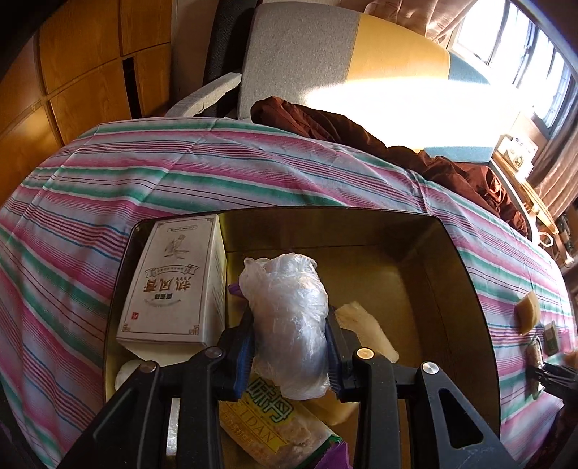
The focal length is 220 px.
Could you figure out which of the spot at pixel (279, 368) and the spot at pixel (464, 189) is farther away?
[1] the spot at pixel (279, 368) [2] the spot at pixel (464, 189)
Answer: 2
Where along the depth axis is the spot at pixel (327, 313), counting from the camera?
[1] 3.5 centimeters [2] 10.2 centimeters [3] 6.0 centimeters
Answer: 2
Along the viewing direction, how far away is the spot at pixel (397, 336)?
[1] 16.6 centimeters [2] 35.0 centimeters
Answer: 1
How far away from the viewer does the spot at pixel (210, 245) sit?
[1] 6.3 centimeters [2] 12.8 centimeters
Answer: 2
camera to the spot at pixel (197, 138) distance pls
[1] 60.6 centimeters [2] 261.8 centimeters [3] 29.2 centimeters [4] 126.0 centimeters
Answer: 3
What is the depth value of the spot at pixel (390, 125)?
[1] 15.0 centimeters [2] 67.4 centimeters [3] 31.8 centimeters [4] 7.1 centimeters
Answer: 2
